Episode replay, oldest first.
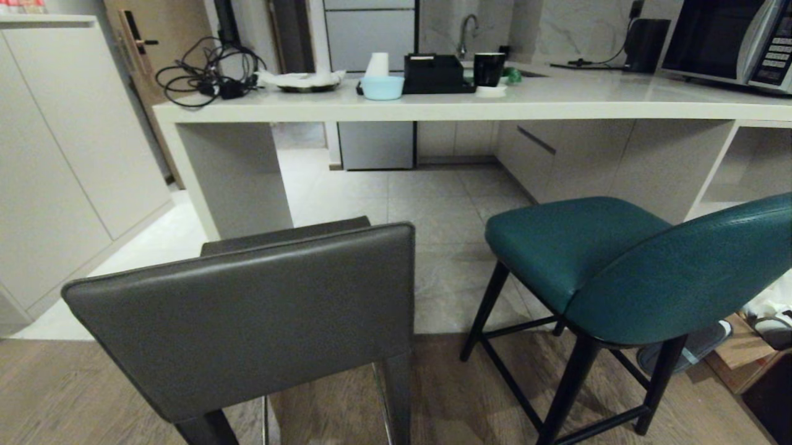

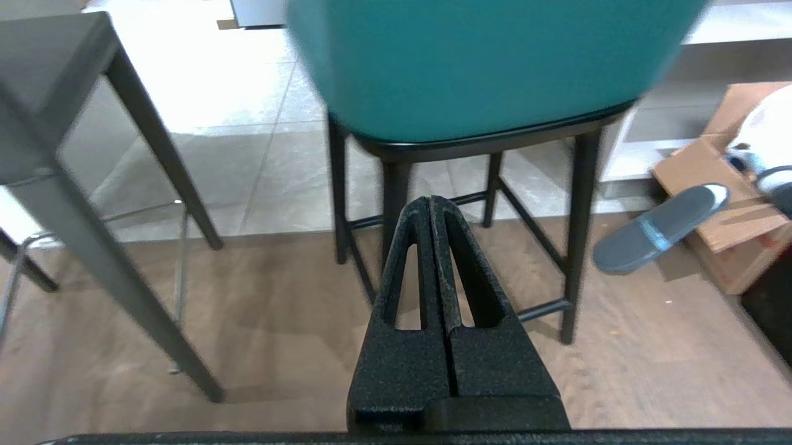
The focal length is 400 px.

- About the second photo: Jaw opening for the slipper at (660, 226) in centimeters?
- about 9.6 cm
